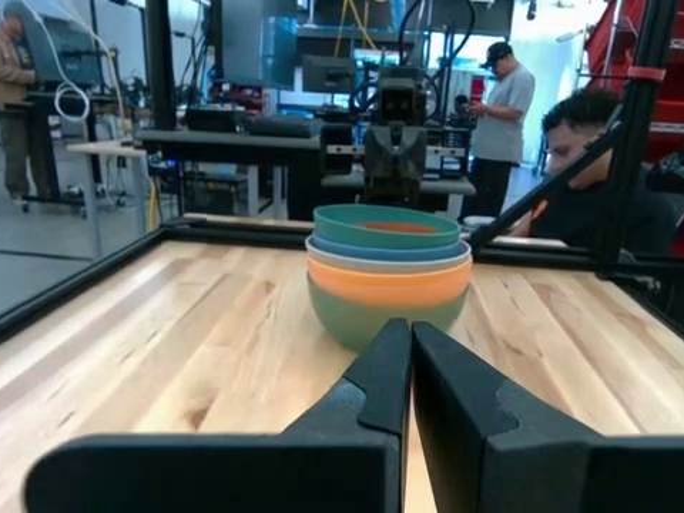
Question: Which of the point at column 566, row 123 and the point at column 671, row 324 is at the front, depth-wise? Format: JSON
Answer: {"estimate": "point at column 671, row 324"}

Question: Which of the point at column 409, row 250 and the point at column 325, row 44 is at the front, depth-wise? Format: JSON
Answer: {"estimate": "point at column 409, row 250"}

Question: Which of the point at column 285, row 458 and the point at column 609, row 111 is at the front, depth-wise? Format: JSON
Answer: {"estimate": "point at column 285, row 458"}

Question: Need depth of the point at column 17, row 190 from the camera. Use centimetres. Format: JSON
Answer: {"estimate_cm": 426}

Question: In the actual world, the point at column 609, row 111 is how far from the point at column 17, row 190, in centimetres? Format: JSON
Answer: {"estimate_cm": 473}

